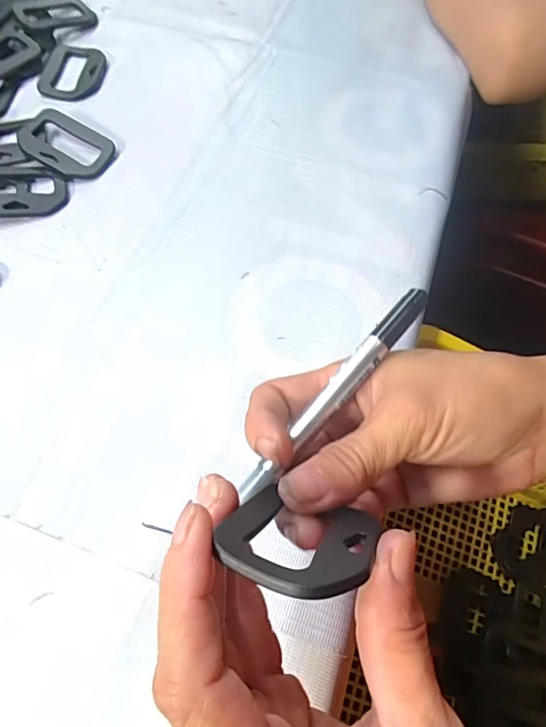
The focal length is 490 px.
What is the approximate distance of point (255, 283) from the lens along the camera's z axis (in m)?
0.299

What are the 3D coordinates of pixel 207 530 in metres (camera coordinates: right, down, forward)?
(-0.017, 0.042, 0.120)

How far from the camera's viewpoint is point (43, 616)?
0.669 ft

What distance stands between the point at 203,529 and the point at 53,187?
0.934 ft

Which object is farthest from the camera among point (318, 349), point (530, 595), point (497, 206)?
point (497, 206)

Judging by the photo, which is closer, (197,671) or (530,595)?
(197,671)

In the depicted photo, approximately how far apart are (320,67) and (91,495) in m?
0.362

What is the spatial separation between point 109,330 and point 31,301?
0.172ft

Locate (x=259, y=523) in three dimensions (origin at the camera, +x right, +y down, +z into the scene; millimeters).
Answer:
(-4, 48, 144)

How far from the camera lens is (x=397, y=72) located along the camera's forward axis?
1.313 ft

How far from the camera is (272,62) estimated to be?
15.95 inches

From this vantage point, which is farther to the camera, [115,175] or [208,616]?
[115,175]

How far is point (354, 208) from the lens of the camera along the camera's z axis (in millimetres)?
331

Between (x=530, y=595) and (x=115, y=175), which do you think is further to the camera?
(x=530, y=595)

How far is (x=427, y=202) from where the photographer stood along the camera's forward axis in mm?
336

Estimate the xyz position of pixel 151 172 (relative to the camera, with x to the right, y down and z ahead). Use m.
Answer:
(-0.082, -0.128, 0.343)

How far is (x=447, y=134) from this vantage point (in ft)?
1.222

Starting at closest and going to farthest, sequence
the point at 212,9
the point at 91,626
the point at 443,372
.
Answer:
1. the point at 443,372
2. the point at 91,626
3. the point at 212,9

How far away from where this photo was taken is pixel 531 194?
0.666m

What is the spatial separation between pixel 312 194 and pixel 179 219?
0.089m

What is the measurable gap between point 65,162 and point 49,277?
90mm

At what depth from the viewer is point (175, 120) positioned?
1.213 feet

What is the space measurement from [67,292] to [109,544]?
150 mm
